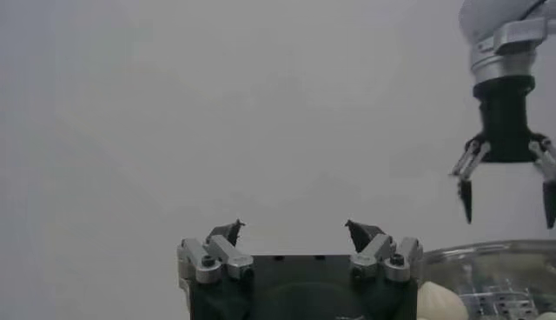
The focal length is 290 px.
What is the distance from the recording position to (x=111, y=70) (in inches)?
25.53

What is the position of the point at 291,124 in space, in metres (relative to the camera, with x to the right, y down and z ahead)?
(0.029, -0.087, 0.686)

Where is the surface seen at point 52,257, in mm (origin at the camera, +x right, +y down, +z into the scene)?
(-504, 214, 628)

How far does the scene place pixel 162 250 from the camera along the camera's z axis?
25.41 inches

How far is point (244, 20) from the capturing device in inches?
26.31

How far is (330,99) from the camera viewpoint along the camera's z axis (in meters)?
0.694

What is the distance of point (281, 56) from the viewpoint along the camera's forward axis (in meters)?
0.683

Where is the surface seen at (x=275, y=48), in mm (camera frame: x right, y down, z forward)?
(-9, -269, 680)

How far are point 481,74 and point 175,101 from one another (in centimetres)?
58.6

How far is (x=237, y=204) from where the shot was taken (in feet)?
2.181

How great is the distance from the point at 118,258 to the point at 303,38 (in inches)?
26.16

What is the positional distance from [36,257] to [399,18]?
1016 mm

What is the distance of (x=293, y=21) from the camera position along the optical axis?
0.682 meters

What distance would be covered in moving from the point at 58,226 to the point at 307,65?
67.8 cm

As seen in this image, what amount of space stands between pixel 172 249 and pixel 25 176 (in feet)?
1.193

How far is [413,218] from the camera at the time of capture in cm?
68.8

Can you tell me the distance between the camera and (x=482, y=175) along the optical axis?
712 millimetres

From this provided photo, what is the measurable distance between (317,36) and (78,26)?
0.549 metres
